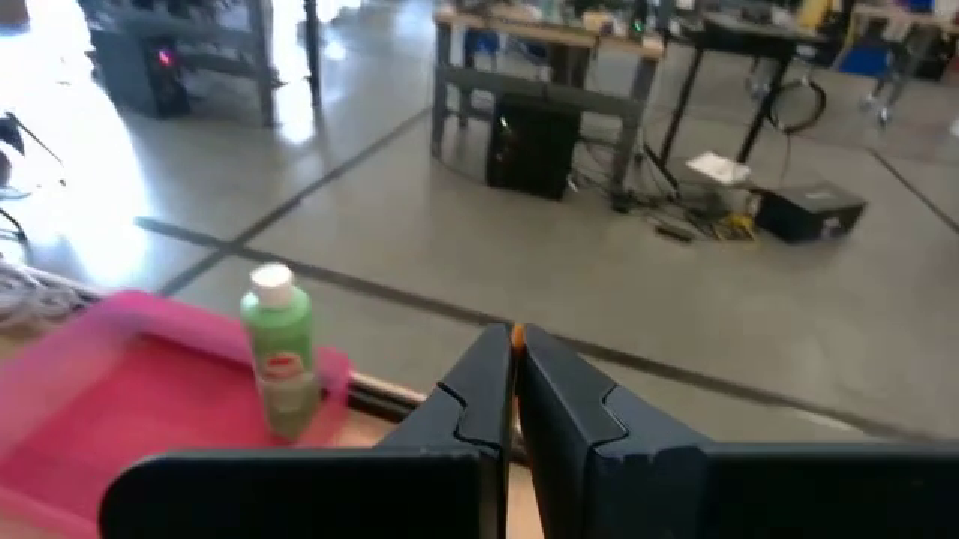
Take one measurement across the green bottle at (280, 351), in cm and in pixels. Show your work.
Physical span: about 4.2 cm
Opposite edges: (254, 357), (311, 344)
Span in pixels = sqrt((311 - 254)^2 + (357 - 344)^2) = 58 px
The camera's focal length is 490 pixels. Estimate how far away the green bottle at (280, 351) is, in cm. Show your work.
Distance from the camera = focal length * physical span / span in pixels = 490 * 4.2 / 58 = 35.5 cm
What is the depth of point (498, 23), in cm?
256.6
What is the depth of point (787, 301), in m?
2.19
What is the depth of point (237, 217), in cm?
228.9
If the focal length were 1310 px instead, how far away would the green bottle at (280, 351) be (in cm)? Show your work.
Distance from the camera = focal length * physical span / span in pixels = 1310 * 4.2 / 58 = 94.9 cm
